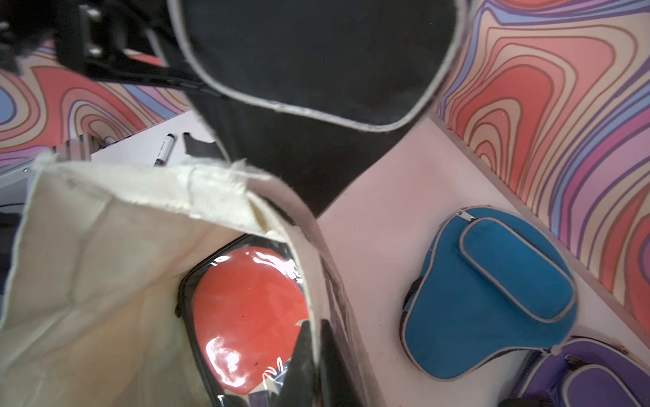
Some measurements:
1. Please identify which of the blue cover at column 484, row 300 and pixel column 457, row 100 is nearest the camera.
The blue cover at column 484, row 300
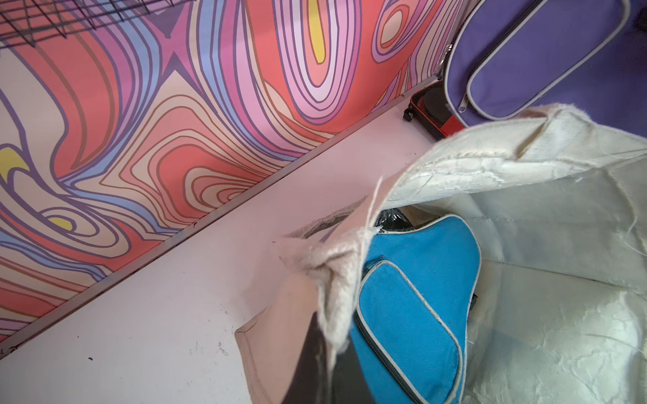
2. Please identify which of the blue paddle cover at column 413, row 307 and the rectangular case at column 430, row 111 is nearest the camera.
The blue paddle cover
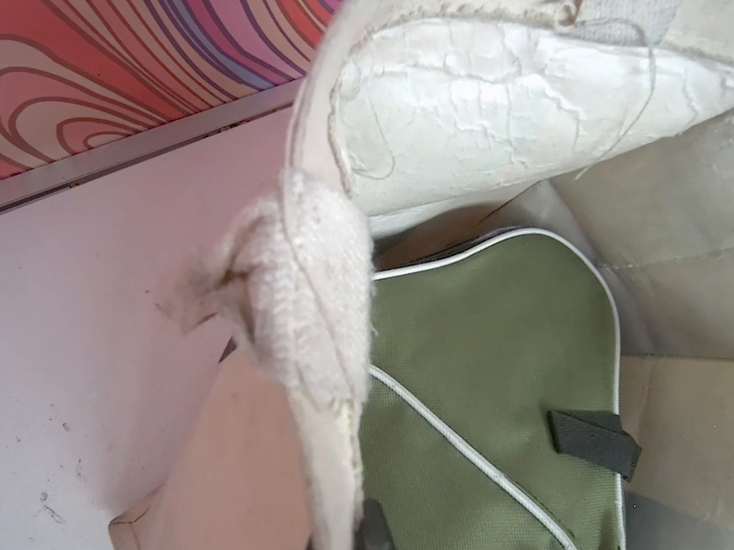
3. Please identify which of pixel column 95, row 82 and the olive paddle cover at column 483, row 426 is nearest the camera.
The olive paddle cover at column 483, row 426
